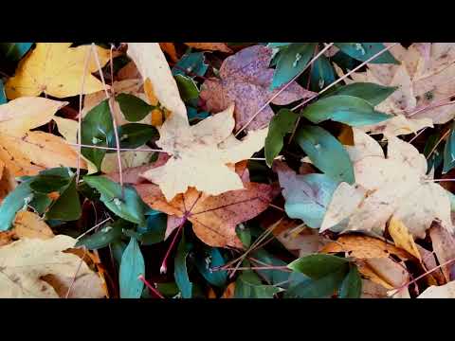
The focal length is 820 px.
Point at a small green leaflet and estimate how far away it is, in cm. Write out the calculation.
Location: (344, 111)
Edge pixels: (303, 109), (391, 116)
Size in pixels = sqrt((391 - 303)**2 + (116 - 109)**2) = 88 px
Physical size ~ 6.5 cm
Distance from the camera = focal length * physical size / size in pixels = 820 * 6.5 / 88 = 60.6 cm
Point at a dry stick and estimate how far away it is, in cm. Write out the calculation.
Location: (113, 116)
Edge pixels: (94, 43), (122, 196)
Size in pixels = sqrt((122 - 94)**2 + (196 - 43)**2) = 156 px
Physical size ~ 11.7 cm
Distance from the camera = focal length * physical size / size in pixels = 820 * 11.7 / 156 = 61.5 cm
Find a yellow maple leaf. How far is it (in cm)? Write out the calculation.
Location: (56, 71)
Edge pixels: (6, 83), (108, 60)
Size in pixels = sqrt((108 - 6)**2 + (83 - 60)**2) = 105 px
Physical size ~ 8.0 cm
Distance from the camera = focal length * physical size / size in pixels = 820 * 8.0 / 105 = 62.5 cm
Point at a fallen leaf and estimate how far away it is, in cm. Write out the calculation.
Location: (390, 193)
Edge pixels: (330, 203), (442, 188)
Size in pixels = sqrt((442 - 330)**2 + (203 - 188)**2) = 113 px
Physical size ~ 8.4 cm
Distance from the camera = focal length * physical size / size in pixels = 820 * 8.4 / 113 = 61.0 cm
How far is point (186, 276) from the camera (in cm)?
61.1
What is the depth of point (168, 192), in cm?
59.1
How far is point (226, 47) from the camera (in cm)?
64.1
